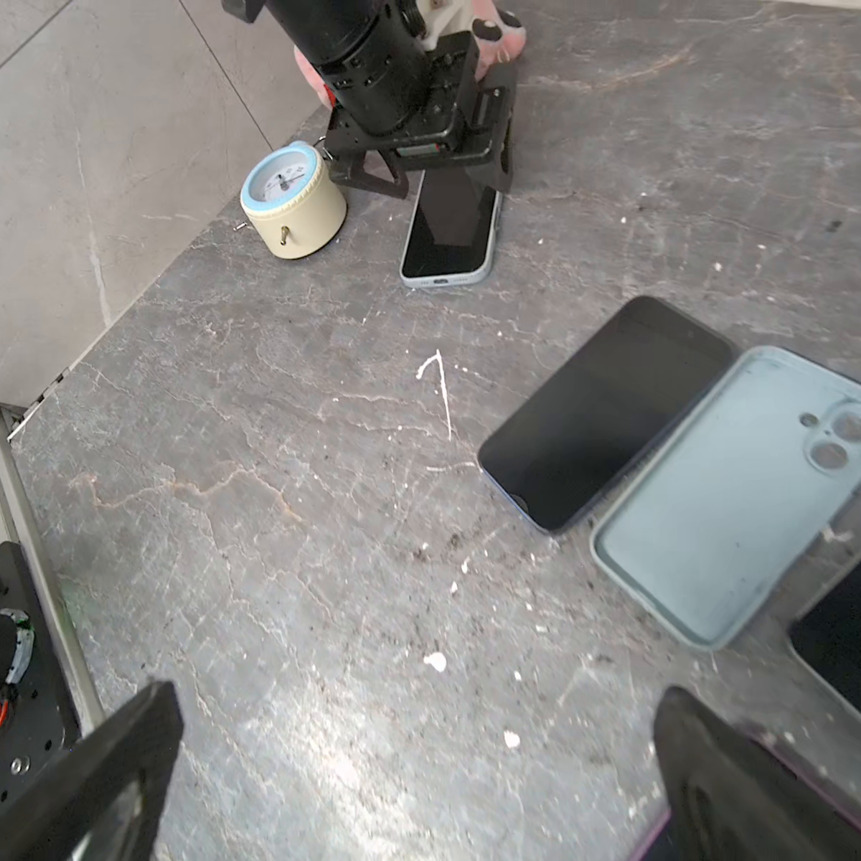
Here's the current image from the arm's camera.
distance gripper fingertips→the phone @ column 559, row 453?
approximately 214 mm
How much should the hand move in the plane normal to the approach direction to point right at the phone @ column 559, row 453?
right 87 mm; down 52 mm
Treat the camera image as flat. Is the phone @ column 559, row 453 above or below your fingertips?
above
